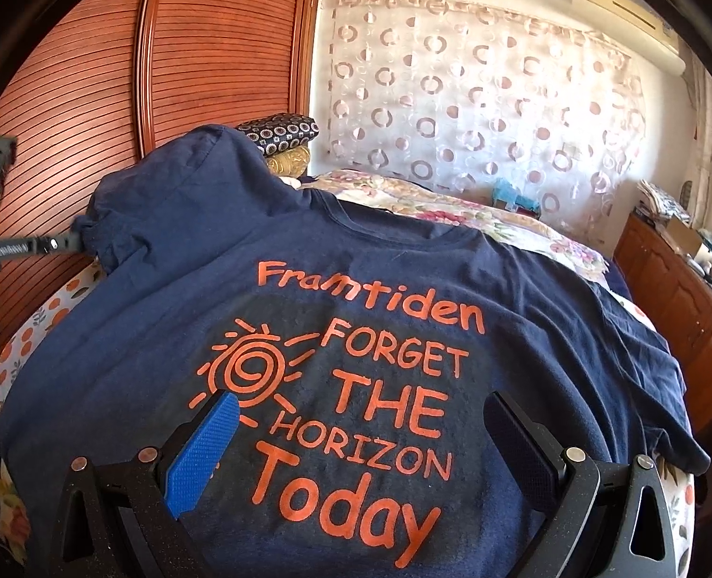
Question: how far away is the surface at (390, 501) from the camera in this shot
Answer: Roughly 0.5 feet.

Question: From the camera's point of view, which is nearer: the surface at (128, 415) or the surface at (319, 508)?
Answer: The surface at (319, 508).

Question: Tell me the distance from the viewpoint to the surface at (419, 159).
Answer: Roughly 6.4 feet.

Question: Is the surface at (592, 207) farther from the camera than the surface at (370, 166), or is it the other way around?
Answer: The surface at (370, 166).

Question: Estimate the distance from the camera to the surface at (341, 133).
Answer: Roughly 6.9 feet.

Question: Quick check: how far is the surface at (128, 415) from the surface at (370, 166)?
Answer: Roughly 7.4 feet.

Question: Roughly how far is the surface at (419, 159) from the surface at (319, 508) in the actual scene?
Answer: Roughly 7.1 feet.

